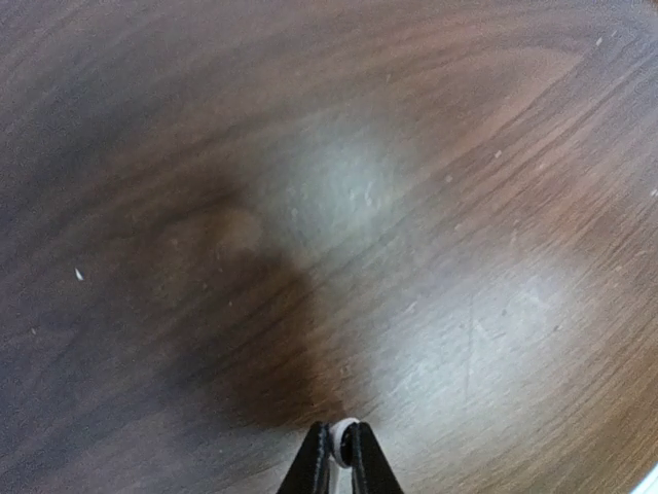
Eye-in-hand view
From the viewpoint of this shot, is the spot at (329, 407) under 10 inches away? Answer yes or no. yes
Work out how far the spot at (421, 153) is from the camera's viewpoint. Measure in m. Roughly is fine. 0.12 meters
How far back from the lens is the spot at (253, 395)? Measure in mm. 116 millimeters
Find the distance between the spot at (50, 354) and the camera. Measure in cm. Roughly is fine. 11 centimeters
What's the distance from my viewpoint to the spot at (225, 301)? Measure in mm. 115 millimeters
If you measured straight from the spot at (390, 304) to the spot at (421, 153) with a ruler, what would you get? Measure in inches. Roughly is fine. 2 inches
